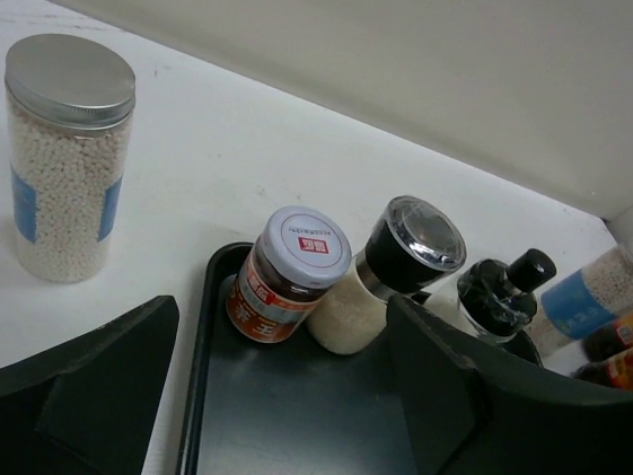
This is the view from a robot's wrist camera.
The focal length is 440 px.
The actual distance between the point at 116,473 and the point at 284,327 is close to 22.0 centimeters.
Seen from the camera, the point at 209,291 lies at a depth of 31.7 centimeters.
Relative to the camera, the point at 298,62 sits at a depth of 59.7 centimeters.
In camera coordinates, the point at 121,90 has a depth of 21.4 centimeters.
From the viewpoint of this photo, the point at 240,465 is 27.1 centimeters away.
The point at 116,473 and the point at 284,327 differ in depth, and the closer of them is the point at 116,473.
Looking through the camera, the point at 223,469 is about 26.5 centimeters away.
